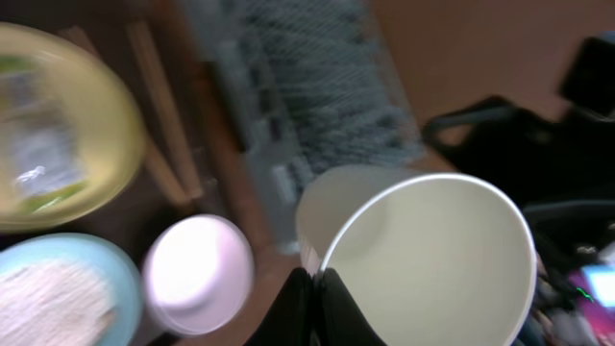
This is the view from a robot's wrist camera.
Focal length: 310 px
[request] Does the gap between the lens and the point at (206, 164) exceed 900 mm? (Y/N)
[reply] N
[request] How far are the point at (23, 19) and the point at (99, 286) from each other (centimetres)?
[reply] That's roughly 27.4 cm.
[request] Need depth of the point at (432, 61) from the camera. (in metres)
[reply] Roughly 0.822 m.
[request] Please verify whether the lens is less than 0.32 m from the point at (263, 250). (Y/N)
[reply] N
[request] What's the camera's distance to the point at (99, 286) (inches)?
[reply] Roughly 11.3 in.
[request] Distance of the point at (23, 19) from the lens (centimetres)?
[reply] It's 30.7 cm away.
